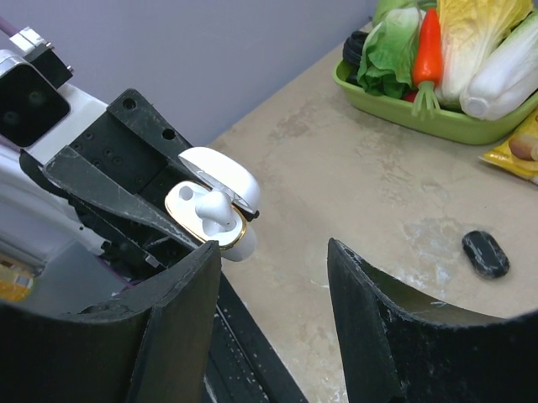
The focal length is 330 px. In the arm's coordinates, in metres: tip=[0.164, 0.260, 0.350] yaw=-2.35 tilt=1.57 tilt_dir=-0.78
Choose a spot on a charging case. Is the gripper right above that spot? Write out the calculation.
Charging case: pixel (217, 172)
Where the gripper would land: (374, 389)
Offset right in the picture ≈ -0.019 m
Offset up in the picture ≈ 0.031 m
Picture right, in the arm's axes = (cos(yaw), sin(yaw)) = (cos(-2.35), sin(-2.35)) = (-0.703, -0.711)
Picture up, in the arm's axes = (-sin(yaw), cos(yaw)) = (0.711, -0.703)
Move = offset right · picture right + offset up · picture up = -0.019 · (-0.703, -0.711) + 0.031 · (0.711, -0.703) = (0.035, -0.008) m
New position = tip + move = (0.164, 0.260) + (0.035, -0.008) = (0.199, 0.252) m
Length of the move = √(0.035² + (-0.008)²) = 0.036 m
Lined up (within 0.02 m)? 0.036 ≥ 0.02, so no
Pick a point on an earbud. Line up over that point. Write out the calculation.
Earbud: pixel (213, 207)
Where the gripper would land: (374, 389)
Offset right in the picture ≈ -0.020 m
Offset up in the picture ≈ 0.013 m
Picture right, in the arm's axes = (cos(yaw), sin(yaw)) = (cos(-2.35), sin(-2.35)) = (-0.703, -0.711)
Picture up, in the arm's axes = (-sin(yaw), cos(yaw)) = (0.711, -0.703)
Move = offset right · picture right + offset up · picture up = -0.020 · (-0.703, -0.711) + 0.013 · (0.711, -0.703) = (0.023, 0.005) m
New position = tip + move = (0.164, 0.260) + (0.023, 0.005) = (0.187, 0.265) m
Length of the move = √(0.023² + 0.005²) = 0.024 m
Already lined up (within 0.02 m)? 0.024 ≥ 0.02, so no
